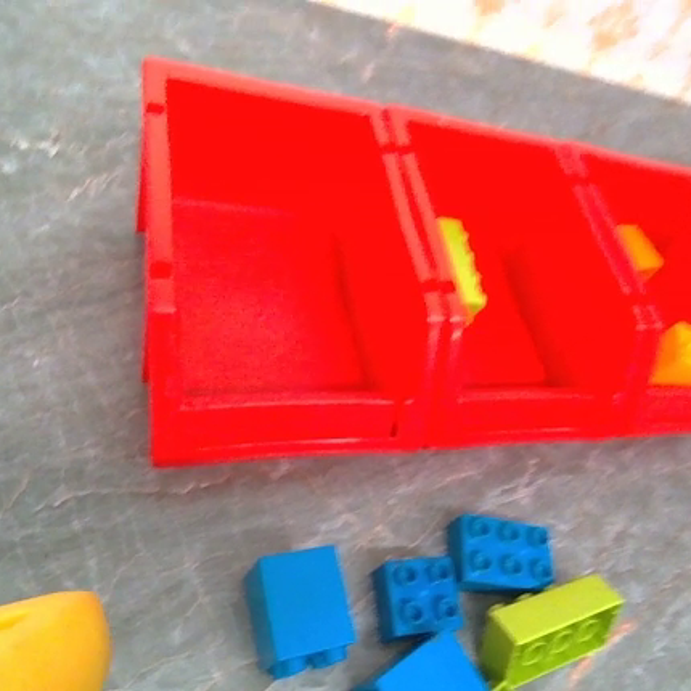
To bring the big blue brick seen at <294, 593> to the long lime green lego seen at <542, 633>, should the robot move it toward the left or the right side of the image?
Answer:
right
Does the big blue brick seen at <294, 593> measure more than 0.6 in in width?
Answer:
yes
